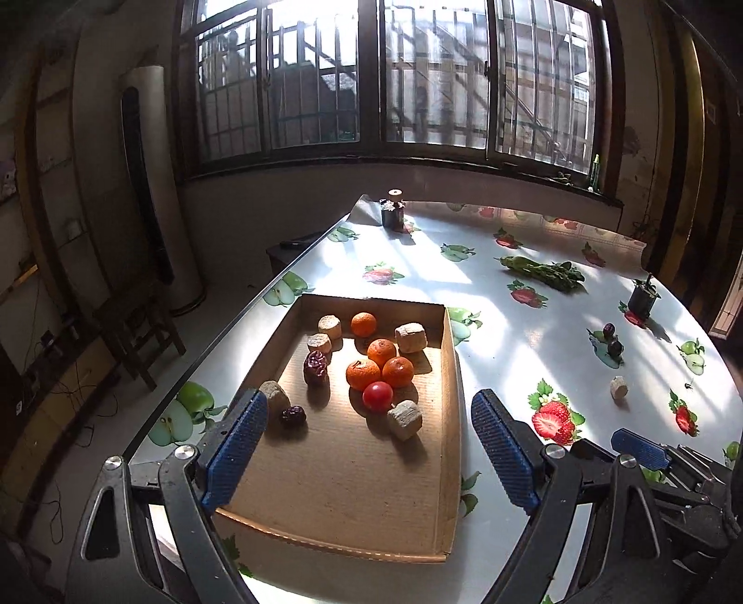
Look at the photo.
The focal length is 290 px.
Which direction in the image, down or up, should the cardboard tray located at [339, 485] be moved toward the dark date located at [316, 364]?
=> Up
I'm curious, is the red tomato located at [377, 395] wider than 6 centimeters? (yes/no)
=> No
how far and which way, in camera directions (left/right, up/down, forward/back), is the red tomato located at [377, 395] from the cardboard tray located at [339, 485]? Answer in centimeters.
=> Right 3.4 centimeters, up 7.0 centimeters, forward 5.2 centimeters
